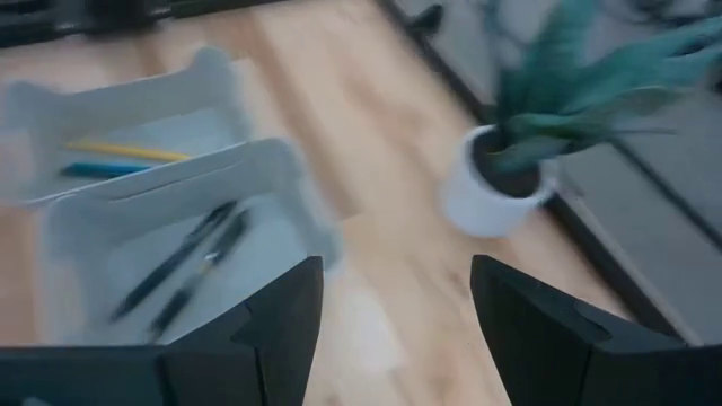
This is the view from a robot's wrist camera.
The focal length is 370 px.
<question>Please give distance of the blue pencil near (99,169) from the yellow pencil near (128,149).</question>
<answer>The distance separating the blue pencil near (99,169) and the yellow pencil near (128,149) is roughly 3 cm.</answer>
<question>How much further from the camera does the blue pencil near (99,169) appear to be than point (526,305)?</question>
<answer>The depth of the blue pencil near (99,169) exceeds that of point (526,305) by 29 cm.</answer>
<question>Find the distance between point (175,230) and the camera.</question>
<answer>The z-distance from the camera to point (175,230) is 35 cm.</answer>
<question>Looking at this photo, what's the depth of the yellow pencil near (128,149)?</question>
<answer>The yellow pencil near (128,149) is at a depth of 38 cm.</answer>
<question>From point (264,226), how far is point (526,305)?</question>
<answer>Measured in 3D, the distance from point (264,226) to point (526,305) is 32 cm.</answer>
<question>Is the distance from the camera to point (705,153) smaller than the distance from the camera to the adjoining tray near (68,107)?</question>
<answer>no</answer>
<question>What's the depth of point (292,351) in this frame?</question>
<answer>The image puts point (292,351) at a depth of 8 cm.</answer>
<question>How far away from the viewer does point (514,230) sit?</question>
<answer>The estimated depth of point (514,230) from the camera is 41 cm.</answer>
